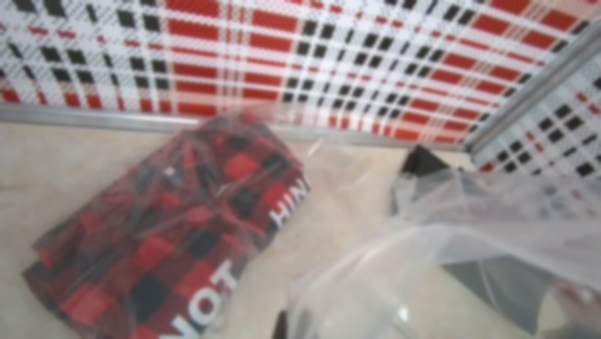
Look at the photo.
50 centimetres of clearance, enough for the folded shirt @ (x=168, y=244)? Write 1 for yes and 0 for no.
1

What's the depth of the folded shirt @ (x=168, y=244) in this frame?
~31.7 centimetres

